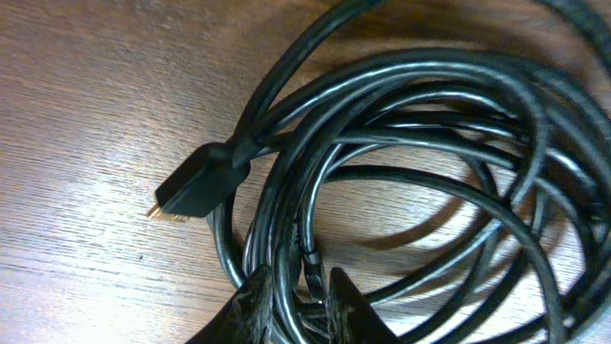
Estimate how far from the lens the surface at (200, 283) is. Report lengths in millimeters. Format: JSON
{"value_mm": 168}
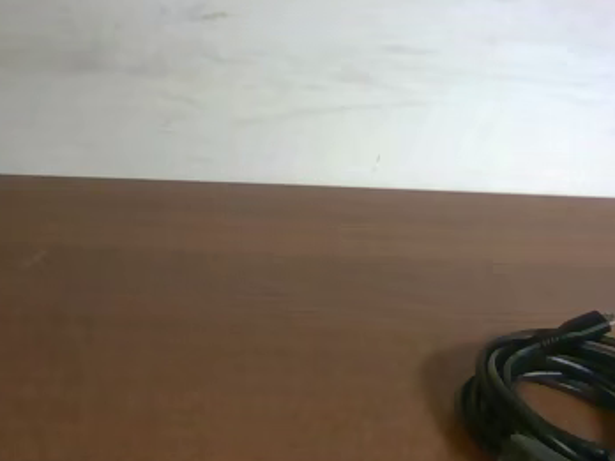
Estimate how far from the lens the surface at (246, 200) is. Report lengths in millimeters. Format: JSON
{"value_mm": 595}
